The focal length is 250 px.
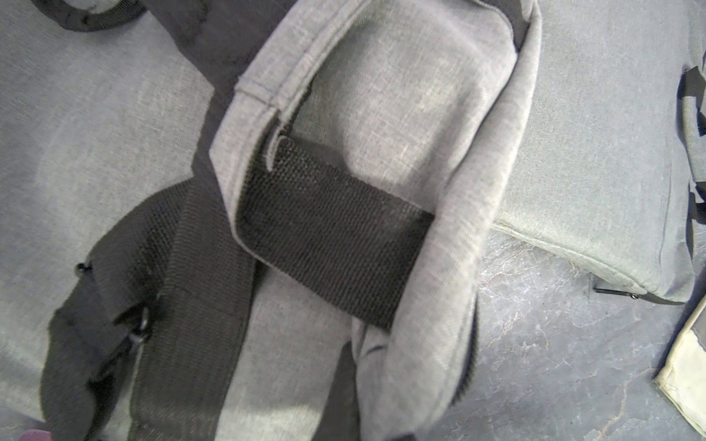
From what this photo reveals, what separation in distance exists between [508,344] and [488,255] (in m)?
0.097

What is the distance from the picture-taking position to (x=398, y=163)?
0.086m

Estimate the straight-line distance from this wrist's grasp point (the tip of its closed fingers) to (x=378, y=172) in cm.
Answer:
6.6

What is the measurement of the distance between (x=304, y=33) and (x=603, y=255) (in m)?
0.331

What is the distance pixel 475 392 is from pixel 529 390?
0.071m

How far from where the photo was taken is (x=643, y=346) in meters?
0.324

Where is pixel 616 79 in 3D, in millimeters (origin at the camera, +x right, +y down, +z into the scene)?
(292, -143, 272)

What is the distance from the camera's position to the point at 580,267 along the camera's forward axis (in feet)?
1.010

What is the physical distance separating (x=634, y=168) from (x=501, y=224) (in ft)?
0.562

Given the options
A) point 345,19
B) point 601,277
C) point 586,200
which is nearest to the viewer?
point 345,19

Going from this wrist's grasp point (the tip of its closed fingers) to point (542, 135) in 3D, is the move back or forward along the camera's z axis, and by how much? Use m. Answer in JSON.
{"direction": "forward", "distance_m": 0.150}

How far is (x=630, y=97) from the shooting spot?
27.6cm

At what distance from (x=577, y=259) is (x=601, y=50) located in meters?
0.217

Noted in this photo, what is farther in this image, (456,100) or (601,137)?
(601,137)

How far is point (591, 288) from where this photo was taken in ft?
1.018

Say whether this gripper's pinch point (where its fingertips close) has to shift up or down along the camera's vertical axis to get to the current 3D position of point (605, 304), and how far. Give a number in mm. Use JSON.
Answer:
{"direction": "down", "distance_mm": 54}

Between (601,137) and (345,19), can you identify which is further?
(601,137)

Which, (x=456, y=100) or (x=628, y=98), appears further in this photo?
(x=628, y=98)

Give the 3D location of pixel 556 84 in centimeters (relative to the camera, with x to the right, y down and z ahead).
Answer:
(20.9, -12.8, 25.3)

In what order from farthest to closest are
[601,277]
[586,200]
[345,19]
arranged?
[601,277]
[586,200]
[345,19]

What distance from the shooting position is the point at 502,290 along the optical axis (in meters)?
0.280

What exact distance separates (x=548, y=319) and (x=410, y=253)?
12.39 inches

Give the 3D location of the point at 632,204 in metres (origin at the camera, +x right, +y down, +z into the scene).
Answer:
(0.297, -0.013, 0.261)

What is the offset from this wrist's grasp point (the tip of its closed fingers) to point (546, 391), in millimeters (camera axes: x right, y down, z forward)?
(225, 139, 191)

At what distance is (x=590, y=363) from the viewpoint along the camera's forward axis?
0.302m

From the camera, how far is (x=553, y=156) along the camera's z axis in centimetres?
24.6

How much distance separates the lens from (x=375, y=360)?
0.079 meters
